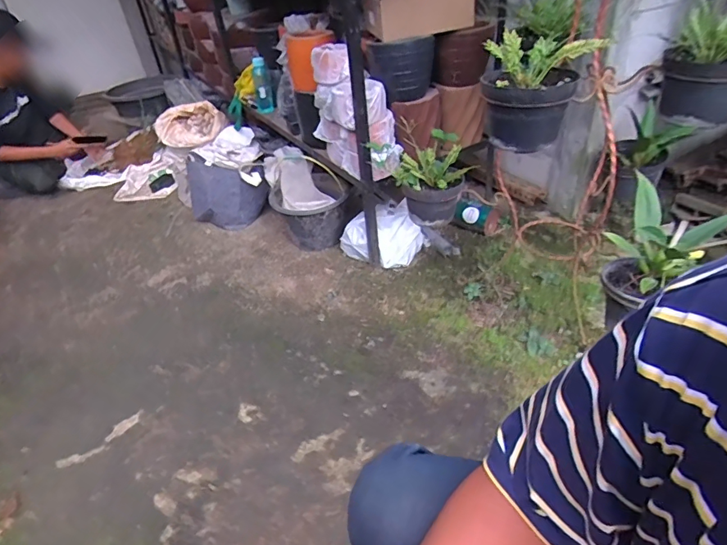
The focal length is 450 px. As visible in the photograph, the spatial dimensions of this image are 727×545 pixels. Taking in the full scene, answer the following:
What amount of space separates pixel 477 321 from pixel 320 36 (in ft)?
3.420

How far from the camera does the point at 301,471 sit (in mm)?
972

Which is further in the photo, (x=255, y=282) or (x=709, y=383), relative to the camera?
(x=255, y=282)

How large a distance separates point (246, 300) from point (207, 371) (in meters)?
0.300

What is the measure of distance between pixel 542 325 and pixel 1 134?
2.515 m

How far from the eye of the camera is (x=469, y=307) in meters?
1.331

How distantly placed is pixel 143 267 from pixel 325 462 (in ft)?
3.608

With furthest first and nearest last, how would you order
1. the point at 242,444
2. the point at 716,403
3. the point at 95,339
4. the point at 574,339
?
1. the point at 95,339
2. the point at 574,339
3. the point at 242,444
4. the point at 716,403

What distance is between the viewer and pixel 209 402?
1140 mm

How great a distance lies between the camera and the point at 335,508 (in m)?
0.898

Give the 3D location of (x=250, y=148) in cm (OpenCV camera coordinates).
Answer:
(-53.0, -58.6, 210.5)

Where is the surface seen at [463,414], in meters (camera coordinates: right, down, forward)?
(0.232, 0.331, 1.040)

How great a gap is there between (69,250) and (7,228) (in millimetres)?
412

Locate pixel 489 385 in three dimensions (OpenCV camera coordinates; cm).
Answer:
(31.3, 28.1, 111.1)

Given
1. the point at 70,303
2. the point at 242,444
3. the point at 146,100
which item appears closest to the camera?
the point at 242,444

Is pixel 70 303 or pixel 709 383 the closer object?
pixel 709 383

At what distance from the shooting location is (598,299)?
1323 millimetres

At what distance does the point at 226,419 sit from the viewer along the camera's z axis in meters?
1.097

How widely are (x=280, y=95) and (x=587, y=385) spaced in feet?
6.139

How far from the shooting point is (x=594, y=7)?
114.8 centimetres

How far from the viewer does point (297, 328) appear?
1319 millimetres

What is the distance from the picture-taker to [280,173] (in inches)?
61.80

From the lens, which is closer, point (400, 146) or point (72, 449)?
point (72, 449)
